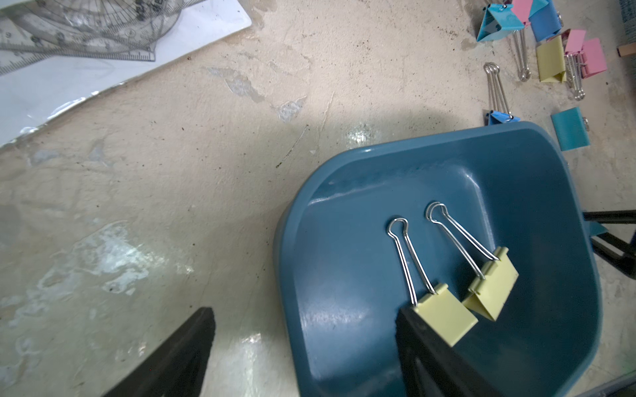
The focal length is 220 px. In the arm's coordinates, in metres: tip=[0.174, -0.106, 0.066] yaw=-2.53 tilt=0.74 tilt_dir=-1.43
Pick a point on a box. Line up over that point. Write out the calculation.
Box: pixel (344, 241)
Going straight down, the gripper lands at: (280, 292)
Offset right in the picture ≈ 0.046 m
Offset up in the picture ≈ 0.029 m
Picture right, in the arm's axes = (cos(yaw), sin(yaw)) = (cos(-2.53), sin(-2.53)) = (-0.819, -0.574)
Picture up, in the arm's axes = (-sin(yaw), cos(yaw)) = (0.574, -0.819)
Move = offset right × picture right + offset up × picture up = 0.046 × (-0.819, -0.574) + 0.029 × (0.574, -0.819) = (-0.021, -0.050) m
New position = tip + move = (0.174, -0.106) + (-0.021, -0.050) = (0.153, -0.156) m
Distance to move = √((-0.021)² + (-0.050)²) = 0.054 m
Lined up to begin with (within 0.02 m)? 0.054 ≥ 0.02, so no
